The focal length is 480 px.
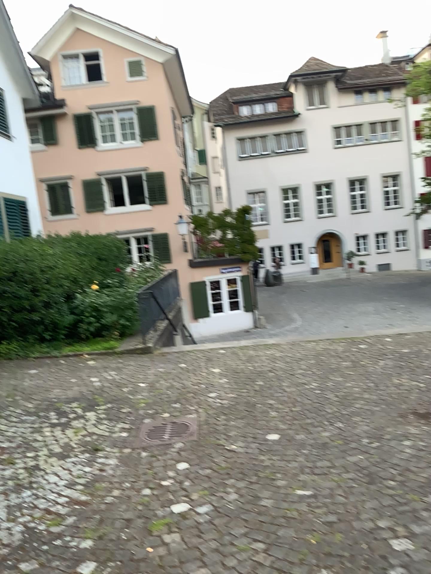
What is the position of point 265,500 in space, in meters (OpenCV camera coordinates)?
(0.31, 1.38, 3.06)

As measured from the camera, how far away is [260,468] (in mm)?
3527

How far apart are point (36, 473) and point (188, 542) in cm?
170

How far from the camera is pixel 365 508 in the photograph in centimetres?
284

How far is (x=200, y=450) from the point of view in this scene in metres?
3.98

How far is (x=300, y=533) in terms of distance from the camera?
266 cm

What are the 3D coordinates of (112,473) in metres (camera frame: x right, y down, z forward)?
(-0.81, 1.46, 3.70)

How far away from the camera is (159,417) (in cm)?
493

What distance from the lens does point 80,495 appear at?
11.1ft

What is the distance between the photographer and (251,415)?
4680 mm

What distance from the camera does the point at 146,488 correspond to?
3.39 m

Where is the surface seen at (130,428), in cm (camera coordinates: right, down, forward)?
(-85, 140, 468)

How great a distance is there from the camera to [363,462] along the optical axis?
136 inches

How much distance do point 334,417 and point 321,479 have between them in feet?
4.01
